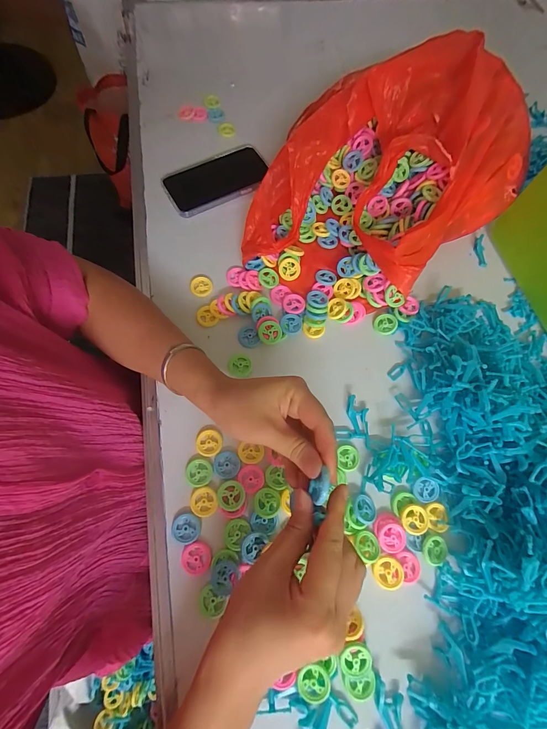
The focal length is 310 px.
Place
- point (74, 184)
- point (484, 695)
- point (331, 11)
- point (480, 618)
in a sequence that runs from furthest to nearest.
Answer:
1. point (74, 184)
2. point (331, 11)
3. point (480, 618)
4. point (484, 695)

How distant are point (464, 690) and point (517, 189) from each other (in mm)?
569

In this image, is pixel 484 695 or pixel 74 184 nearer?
pixel 484 695

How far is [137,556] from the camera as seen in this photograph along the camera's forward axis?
1.148 feet

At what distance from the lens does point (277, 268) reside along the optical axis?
438 mm

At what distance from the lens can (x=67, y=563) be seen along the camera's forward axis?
0.839ft

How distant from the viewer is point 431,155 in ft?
1.358

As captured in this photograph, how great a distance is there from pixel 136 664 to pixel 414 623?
1.617 feet

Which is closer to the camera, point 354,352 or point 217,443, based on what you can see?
point 217,443

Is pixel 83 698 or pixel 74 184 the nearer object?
pixel 83 698

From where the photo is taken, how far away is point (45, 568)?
0.781ft

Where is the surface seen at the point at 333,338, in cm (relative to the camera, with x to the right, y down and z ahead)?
(7.8, -3.4, 41.2)

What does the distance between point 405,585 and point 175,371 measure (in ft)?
1.035

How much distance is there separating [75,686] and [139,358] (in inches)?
23.68

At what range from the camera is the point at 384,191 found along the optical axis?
0.455 meters

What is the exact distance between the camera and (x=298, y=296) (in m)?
0.420

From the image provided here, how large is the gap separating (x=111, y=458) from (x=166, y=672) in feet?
0.667

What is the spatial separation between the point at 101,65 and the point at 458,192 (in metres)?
1.244

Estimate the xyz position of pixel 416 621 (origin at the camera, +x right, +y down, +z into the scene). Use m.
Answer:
(0.142, 0.255, 0.312)

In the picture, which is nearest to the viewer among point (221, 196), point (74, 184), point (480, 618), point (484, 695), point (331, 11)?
point (484, 695)

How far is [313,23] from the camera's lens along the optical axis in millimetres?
764

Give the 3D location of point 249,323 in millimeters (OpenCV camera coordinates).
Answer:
(-31, -54, 411)

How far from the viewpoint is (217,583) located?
12.22 inches
